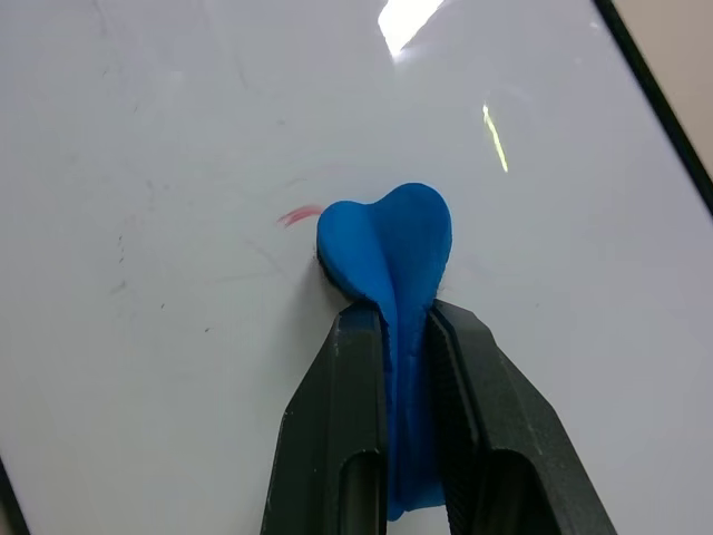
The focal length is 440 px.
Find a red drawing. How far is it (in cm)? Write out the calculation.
Position in the image: (298, 215)
Edges: (279, 222), (324, 206)
Span in pixels = sqrt((324 - 279)**2 + (222 - 206)**2) = 48 px
Actual span ~ 1.3 cm
Distance from the camera = focal length * actual span / span in pixels = 440 * 1.3 / 48 = 11.9 cm
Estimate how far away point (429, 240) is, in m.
0.099
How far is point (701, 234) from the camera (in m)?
0.129
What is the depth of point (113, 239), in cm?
12.0
